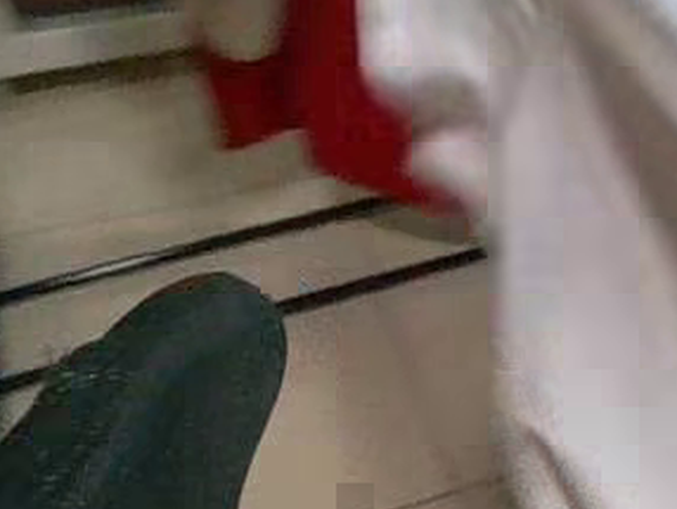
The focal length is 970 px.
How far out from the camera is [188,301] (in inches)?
3.50

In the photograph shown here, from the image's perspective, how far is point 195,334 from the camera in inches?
3.28

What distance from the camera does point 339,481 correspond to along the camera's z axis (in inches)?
38.61

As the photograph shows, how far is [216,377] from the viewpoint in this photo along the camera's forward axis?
85 millimetres

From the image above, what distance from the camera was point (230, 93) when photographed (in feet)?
3.517

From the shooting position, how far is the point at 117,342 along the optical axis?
84 millimetres

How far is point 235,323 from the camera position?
9.3cm

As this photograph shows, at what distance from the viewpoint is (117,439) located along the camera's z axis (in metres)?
0.070

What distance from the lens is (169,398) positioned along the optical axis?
3.00 inches
